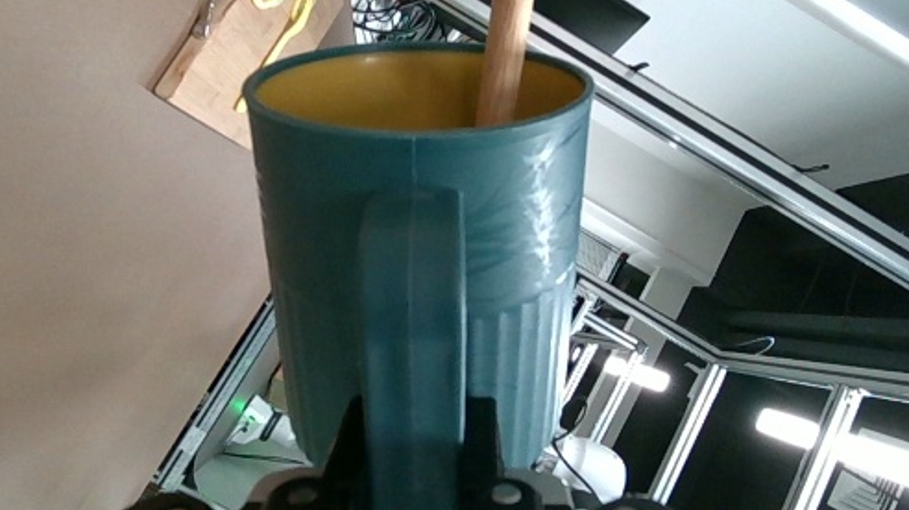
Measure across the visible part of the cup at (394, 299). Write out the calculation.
Actual size ≈ 7.1 cm
Edge pixels: (274, 299), (571, 299)
Apparent size = 571 − 274 = 297 px
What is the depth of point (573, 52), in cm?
78.7
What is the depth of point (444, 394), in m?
0.13
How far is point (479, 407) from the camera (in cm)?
15.0
